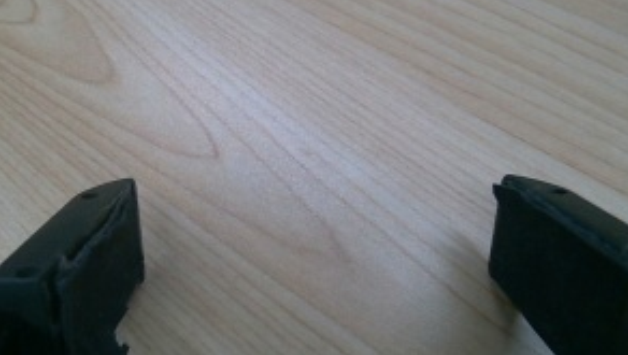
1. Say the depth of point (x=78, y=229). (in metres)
approximately 0.070 metres
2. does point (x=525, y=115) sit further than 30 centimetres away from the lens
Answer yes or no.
no
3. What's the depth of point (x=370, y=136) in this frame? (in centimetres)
approximately 13.5 centimetres
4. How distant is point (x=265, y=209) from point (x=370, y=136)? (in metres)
approximately 0.037 metres
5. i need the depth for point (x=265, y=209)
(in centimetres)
approximately 12.3 centimetres
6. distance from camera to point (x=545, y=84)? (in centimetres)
approximately 14.7 centimetres
